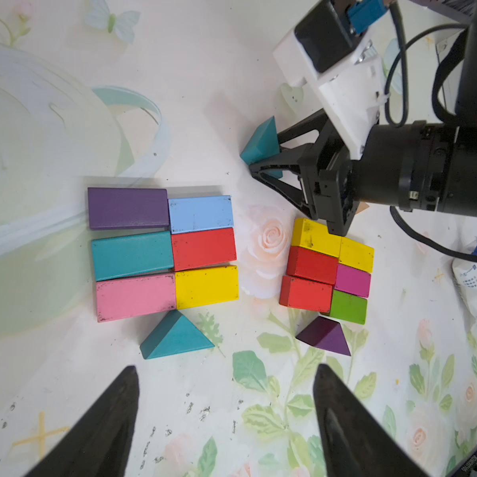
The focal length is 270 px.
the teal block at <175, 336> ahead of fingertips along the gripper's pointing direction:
9.0 cm
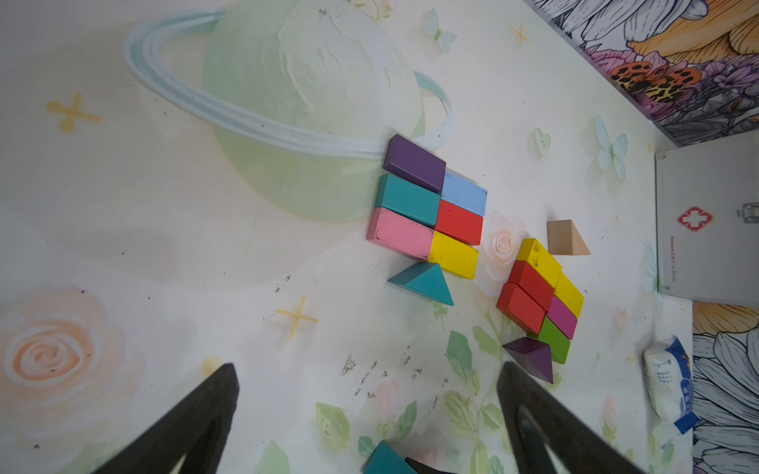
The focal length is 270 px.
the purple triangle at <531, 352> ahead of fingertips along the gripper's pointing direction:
13.4 cm
